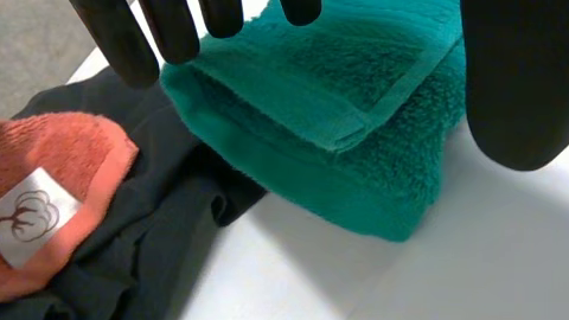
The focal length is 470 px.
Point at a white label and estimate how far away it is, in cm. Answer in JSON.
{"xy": [30, 215], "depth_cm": 25.0}
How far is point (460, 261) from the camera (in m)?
0.16
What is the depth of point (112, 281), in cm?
22.4
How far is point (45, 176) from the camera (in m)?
0.26
